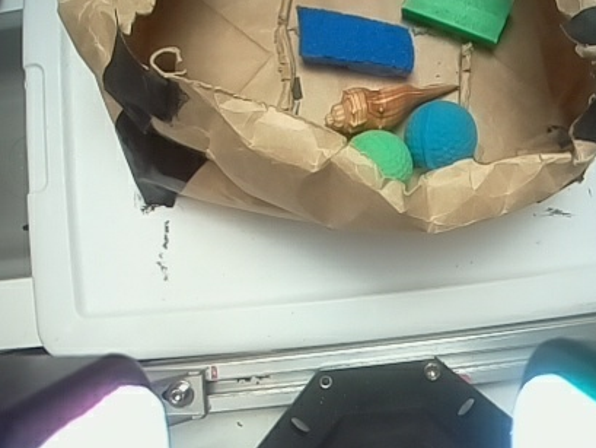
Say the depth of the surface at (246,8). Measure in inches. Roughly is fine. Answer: The camera is 12 in from the surface at (246,8).
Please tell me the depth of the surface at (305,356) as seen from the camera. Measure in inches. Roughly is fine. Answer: The camera is 12 in from the surface at (305,356).
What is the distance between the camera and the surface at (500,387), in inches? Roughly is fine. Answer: The surface at (500,387) sits about 11 in away.
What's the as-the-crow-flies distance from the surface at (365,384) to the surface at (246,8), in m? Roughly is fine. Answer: About 0.24 m.
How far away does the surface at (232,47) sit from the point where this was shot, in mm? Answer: 305 mm from the camera.
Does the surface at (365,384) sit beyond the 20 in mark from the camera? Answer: No.
